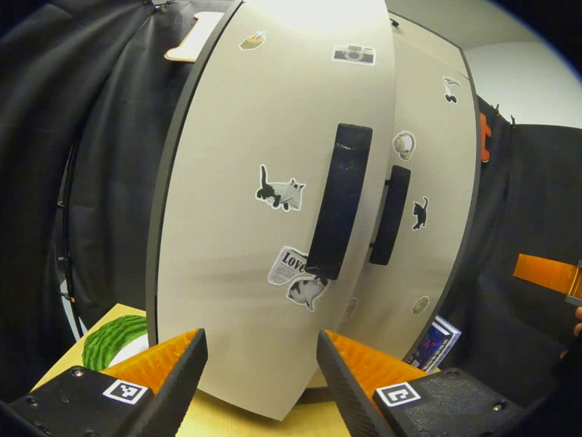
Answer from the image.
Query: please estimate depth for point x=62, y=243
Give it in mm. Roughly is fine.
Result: 469 millimetres
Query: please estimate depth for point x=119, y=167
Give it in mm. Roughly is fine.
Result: 559 millimetres
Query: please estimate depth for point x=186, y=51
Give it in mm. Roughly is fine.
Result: 524 millimetres
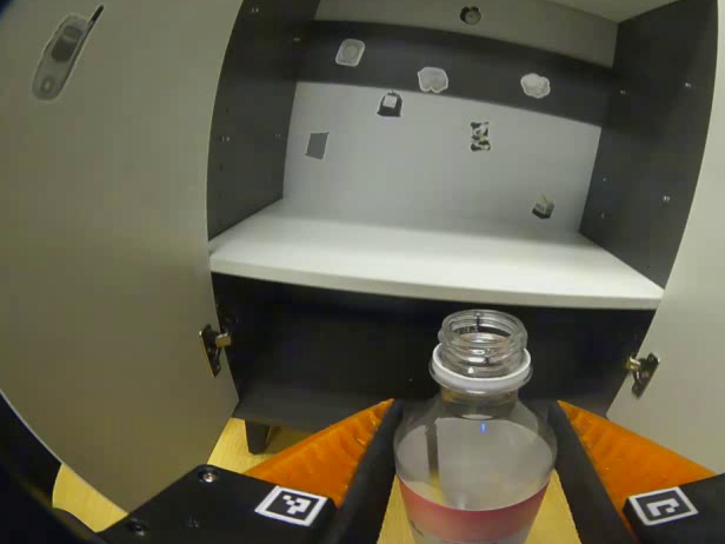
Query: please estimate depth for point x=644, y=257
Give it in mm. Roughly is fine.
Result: 325 millimetres
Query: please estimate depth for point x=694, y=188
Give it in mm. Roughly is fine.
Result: 241 millimetres
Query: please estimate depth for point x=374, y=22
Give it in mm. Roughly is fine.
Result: 436 millimetres
